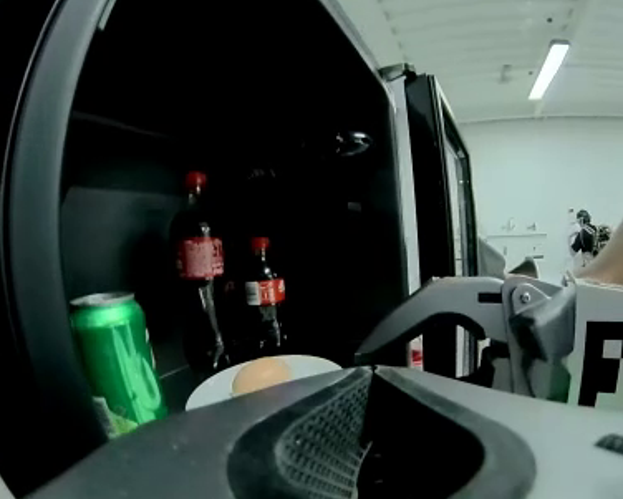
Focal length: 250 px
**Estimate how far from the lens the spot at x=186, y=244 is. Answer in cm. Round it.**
Estimated at 29 cm.

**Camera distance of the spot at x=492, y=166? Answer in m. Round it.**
Estimated at 3.17 m.

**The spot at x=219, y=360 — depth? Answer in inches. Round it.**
I'd say 12 in.

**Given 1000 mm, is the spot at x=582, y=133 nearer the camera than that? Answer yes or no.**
no

